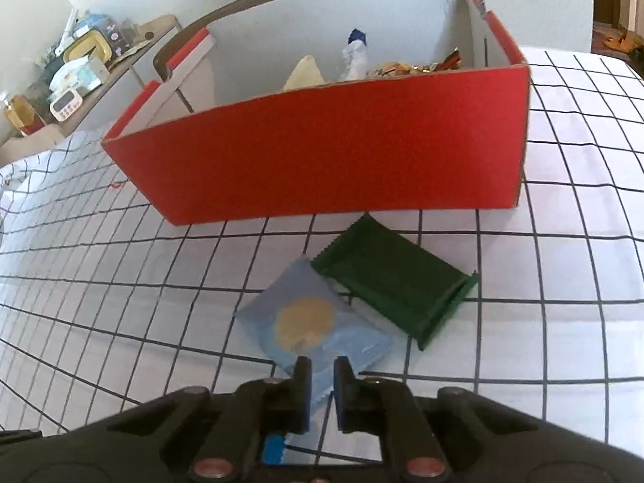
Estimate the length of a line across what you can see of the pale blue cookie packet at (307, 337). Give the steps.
True span ≈ 5.3 cm
Edge pixels: (278, 365), (345, 302)
Apparent span = √((345 - 278)² + (365 - 302)²) = 92 px
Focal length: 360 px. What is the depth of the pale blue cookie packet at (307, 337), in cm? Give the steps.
Depth = focal length × true span / apparent span = 360 × 5.3 / 92 = 20.7 cm
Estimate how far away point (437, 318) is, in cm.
18.3
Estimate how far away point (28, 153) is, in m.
0.59
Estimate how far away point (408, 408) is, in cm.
8.0
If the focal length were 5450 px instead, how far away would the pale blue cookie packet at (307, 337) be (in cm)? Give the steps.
Depth = focal length × true span / apparent span = 5450 × 5.3 / 92 = 314.0 cm
